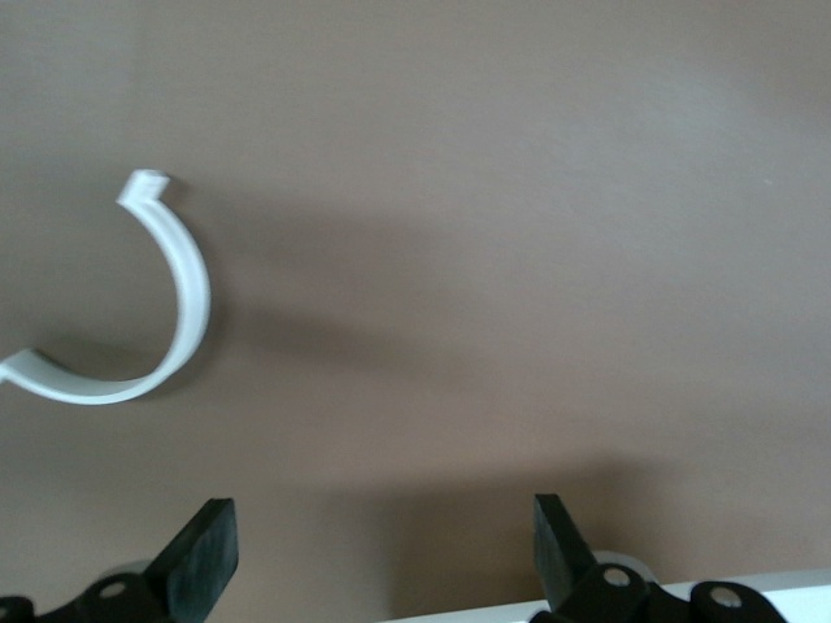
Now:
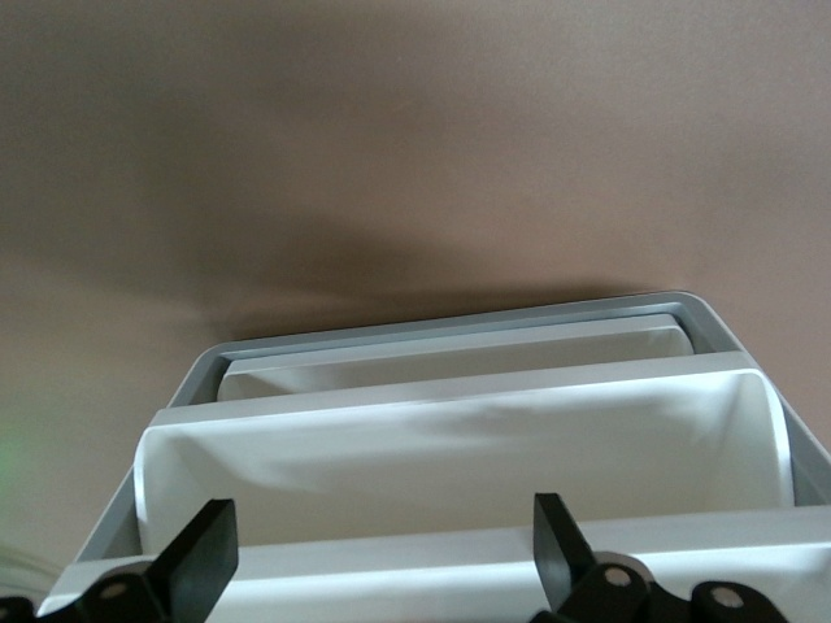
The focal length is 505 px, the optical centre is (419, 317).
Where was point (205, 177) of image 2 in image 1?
[420, 525]
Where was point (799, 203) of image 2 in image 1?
[771, 549]
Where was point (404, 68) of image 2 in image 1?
[549, 477]
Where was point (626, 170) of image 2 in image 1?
[670, 529]
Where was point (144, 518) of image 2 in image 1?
out of view
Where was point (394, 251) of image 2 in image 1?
[528, 570]
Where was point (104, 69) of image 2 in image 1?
[381, 470]
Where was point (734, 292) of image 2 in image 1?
hidden
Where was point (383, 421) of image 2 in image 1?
out of view
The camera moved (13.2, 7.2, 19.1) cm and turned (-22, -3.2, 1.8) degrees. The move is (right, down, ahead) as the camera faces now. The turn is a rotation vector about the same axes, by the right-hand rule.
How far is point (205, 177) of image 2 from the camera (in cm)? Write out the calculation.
In image 1: (420, 525)
Lens distortion: small
With the camera's turn undone = (420, 525) rotated by (22, 3.2, -1.8) degrees = (451, 320)
Shift in x = 451 − 205 = 246 px
Pixels from centre = 451 − 419 = 32 px
Depth = (focal length × move right − pixels from centre × move ahead) / shift = (505 × 13.2 − 32 × 19.1) / 246 = (6666 − 611.2) / 246 = 6054.8 / 246 = 24.6 cm
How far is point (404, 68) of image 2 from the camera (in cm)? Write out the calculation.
In image 1: (549, 477)
Lens distortion: small
With the camera's turn undone = (549, 477) rotated by (22, 3.2, -1.8) degrees = (575, 274)
Shift in y = 274 − 68 = 206 px
Pixels from centre = 274 − 317 = -43 px
Depth = (focal length × move down − pixels from centre × move ahead) / shift = (505 × 7.2 − (-43) × 19.1) / 206 = (3636 − (-821.3)) / 206 = 4457.3 / 206 = 21.6 cm
